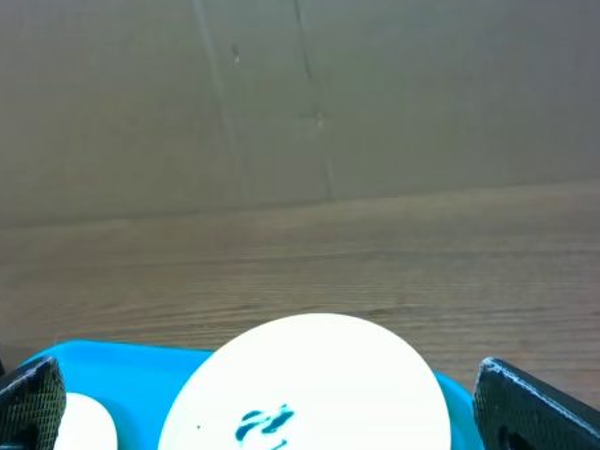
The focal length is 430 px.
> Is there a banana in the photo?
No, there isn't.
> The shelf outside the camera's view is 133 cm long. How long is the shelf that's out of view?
133 cm
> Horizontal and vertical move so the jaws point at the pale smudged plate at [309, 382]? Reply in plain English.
Move 3.1 cm right and 17.1 cm down to align with the pale smudged plate at [309, 382].
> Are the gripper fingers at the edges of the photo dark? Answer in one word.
Yes
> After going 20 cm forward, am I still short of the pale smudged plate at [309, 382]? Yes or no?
no
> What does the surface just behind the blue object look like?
It is brown with a streaky, wood-like grain.
